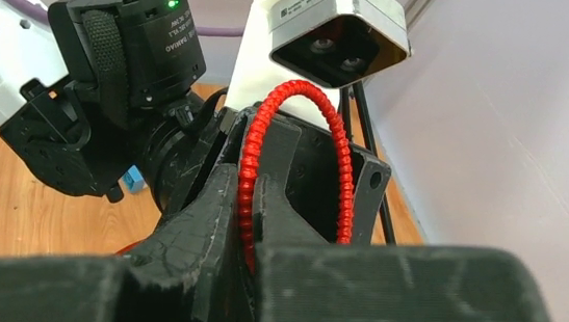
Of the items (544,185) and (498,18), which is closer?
(544,185)

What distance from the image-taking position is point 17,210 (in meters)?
0.547

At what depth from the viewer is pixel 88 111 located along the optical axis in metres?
0.236

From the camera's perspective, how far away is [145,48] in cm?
20.2

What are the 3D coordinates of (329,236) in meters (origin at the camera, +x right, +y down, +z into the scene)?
(0.018, 0.030, 0.187)

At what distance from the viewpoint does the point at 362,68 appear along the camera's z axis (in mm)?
177

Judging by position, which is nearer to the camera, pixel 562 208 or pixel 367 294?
pixel 367 294

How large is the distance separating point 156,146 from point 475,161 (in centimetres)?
67.2

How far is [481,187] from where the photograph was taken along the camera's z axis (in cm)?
75.7

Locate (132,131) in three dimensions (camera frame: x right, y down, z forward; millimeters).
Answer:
(-81, -16, 234)

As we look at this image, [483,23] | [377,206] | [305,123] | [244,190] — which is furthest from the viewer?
[483,23]

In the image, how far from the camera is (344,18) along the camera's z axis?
0.482 feet

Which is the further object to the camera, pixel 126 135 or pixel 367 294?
pixel 126 135

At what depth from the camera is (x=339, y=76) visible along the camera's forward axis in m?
0.183

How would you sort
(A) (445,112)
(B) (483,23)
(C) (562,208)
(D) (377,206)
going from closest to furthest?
(D) (377,206), (C) (562,208), (B) (483,23), (A) (445,112)

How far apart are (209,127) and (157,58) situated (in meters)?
0.053

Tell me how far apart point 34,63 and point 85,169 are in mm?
68

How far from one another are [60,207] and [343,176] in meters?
0.511

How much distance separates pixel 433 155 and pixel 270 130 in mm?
752

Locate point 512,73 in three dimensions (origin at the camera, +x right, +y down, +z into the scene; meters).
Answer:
(0.361, -0.140, 0.710)

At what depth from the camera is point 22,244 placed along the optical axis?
0.529 m

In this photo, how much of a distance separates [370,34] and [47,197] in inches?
21.41

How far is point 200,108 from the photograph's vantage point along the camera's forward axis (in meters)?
0.225
